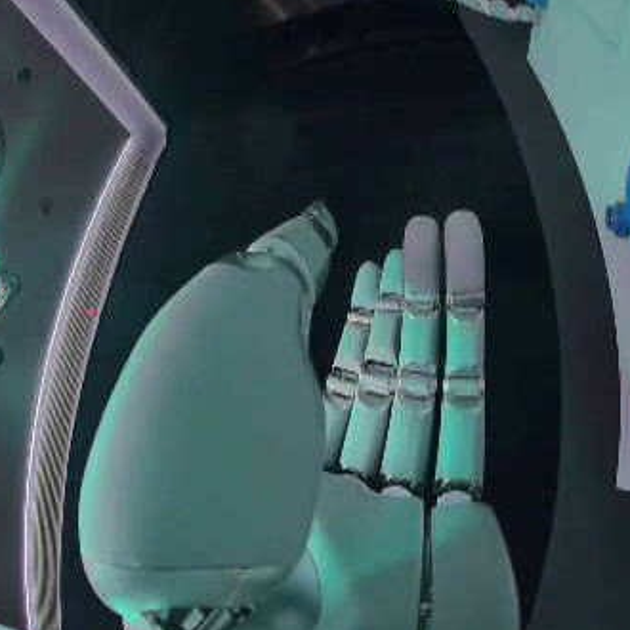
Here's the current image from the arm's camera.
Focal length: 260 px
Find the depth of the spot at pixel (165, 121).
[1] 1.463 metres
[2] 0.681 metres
1
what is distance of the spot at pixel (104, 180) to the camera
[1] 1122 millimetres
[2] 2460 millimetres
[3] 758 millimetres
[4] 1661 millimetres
1
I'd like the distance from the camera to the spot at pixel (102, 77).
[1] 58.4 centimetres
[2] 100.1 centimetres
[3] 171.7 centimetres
2
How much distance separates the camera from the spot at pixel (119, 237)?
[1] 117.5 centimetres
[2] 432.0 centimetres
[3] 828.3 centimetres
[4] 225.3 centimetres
1
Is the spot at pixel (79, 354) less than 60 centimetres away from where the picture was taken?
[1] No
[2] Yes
1
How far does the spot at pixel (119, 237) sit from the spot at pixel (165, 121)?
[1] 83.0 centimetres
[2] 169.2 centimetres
1
